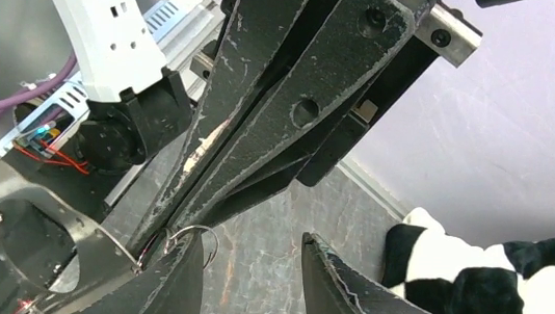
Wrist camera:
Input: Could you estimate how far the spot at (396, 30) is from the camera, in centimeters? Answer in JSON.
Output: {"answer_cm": 12.5}
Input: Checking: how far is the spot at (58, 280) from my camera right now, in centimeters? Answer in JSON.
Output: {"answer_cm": 42.6}
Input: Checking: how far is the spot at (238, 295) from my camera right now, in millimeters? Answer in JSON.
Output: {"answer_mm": 526}
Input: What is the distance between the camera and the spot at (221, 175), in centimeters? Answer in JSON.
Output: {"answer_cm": 14.7}
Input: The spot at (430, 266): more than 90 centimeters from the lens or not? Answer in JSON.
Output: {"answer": false}
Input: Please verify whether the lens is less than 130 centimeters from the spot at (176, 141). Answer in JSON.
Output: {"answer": true}
